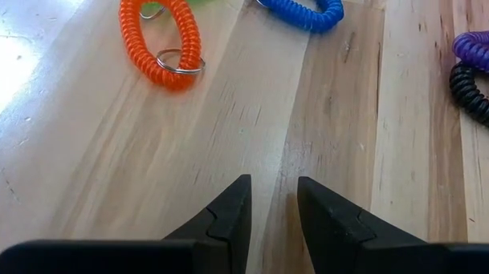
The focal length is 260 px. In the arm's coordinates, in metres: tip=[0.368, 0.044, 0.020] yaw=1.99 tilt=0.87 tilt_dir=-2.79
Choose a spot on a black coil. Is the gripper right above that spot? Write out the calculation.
Black coil: pixel (476, 94)
Spot straight below the gripper: (272, 197)
Error right in the picture ≈ 0.107 m
Error up in the picture ≈ 0.052 m
Picture right, in the arm's axes = (cos(yaw), sin(yaw)) = (cos(1.99), sin(1.99)) = (-0.407, 0.913)
Picture up, in the arm's axes = (-sin(yaw), cos(yaw)) = (-0.913, -0.407)
Move = error right × picture right + error up × picture up = 0.107 × (-0.407, 0.913) + 0.052 × (-0.913, -0.407) = (-0.091, 0.077) m
New position = tip + move = (0.368, 0.044) + (-0.091, 0.077) = (0.277, 0.121) m
Length of the move = √((-0.091)² + 0.077²) = 0.119 m
Lined up (within 0.02 m)? 0.119 ≥ 0.02, so no
